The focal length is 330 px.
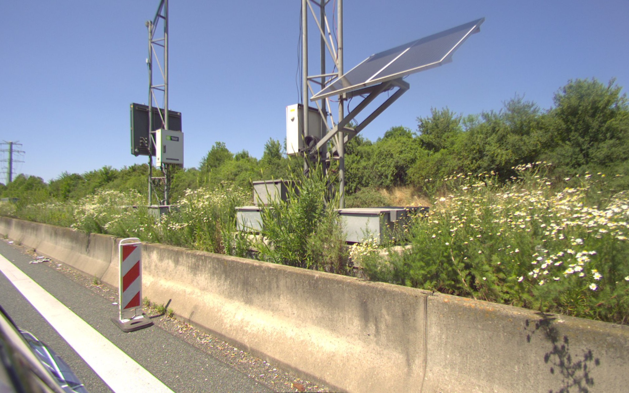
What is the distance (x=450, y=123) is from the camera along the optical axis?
94.8 feet

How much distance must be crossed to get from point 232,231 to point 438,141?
27.1m

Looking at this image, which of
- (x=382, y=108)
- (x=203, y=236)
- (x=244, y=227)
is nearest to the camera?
(x=382, y=108)

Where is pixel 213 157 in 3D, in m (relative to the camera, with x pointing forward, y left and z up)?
(54.28, 16.04, 6.11)

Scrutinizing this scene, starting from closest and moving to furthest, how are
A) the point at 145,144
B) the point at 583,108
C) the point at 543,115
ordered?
the point at 145,144, the point at 583,108, the point at 543,115

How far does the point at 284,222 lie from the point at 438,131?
2793 centimetres

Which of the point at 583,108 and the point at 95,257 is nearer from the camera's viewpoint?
the point at 95,257

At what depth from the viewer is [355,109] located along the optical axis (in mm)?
3565

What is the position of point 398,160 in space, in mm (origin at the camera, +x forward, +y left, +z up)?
(28943, -7863, 2982)

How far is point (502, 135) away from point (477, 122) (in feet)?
10.9

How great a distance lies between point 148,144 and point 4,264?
15.5ft

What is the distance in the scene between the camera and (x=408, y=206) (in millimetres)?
3240

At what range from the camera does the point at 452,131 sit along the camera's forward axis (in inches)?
1095

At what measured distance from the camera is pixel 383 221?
2.95 m

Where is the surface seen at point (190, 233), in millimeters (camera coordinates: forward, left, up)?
(5589, 2032, -639)

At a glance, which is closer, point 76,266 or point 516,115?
point 76,266

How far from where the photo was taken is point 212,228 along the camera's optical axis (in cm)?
449

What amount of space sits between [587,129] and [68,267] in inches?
1090

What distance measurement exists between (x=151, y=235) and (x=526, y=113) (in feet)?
86.2

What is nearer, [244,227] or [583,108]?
[244,227]

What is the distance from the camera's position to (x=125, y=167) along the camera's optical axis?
7684cm

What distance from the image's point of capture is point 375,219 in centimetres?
294

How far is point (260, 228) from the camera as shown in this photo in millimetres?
4037
